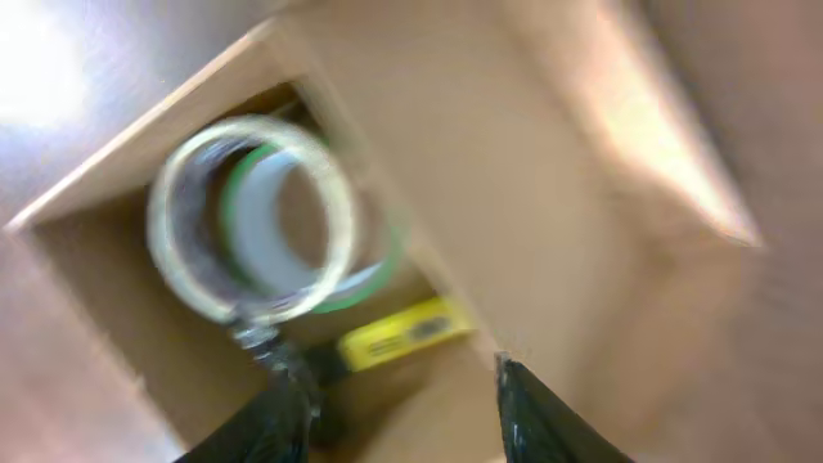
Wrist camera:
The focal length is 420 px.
the box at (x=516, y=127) offset above or below gripper aim (wrist camera): up by 0.034 m
the box forward separation from the gripper tips along the gripper's pointing direction: 0.126 m
